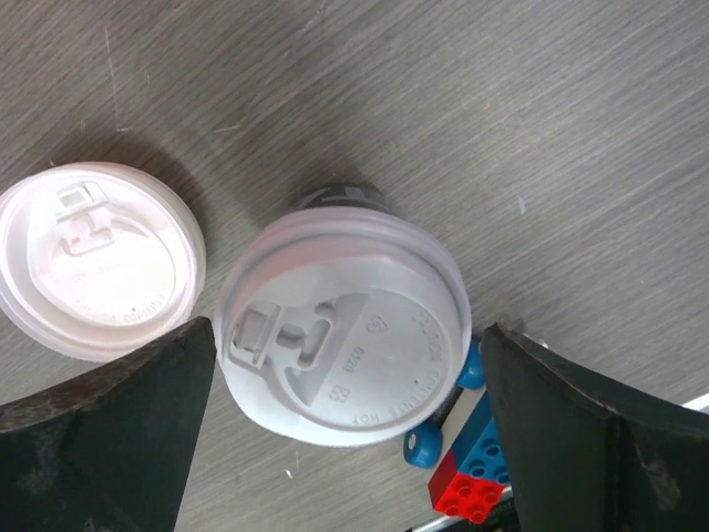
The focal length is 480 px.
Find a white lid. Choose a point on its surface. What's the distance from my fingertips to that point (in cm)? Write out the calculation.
Where the fingertips would meet: pixel (346, 330), depth ≈ 14.9 cm
White lid: pixel (93, 244), depth ≈ 20.8 cm
Ahead = object depth − fingertip depth = 20.8 − 14.9 = 5.9 cm
Right of the fingertips ≈ -11.2 cm
Down from the fingertips ≈ -3.0 cm
Straight-line distance = √(ahead² + right² + down²) = √(5.9² + (-11.2)² + (-3.0)²) = 13.0 cm
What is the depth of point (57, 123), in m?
0.221
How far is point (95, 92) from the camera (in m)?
0.216
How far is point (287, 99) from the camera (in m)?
0.220
